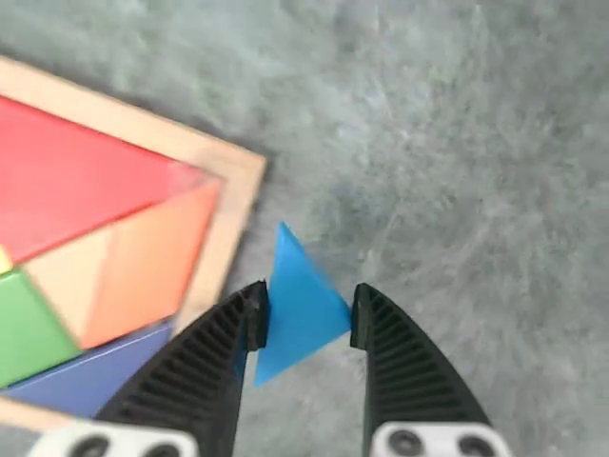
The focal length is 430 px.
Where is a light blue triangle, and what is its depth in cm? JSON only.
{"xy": [297, 309], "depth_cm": 12.2}
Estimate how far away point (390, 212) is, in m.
0.145
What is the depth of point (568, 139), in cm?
14.0
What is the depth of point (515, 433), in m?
0.171
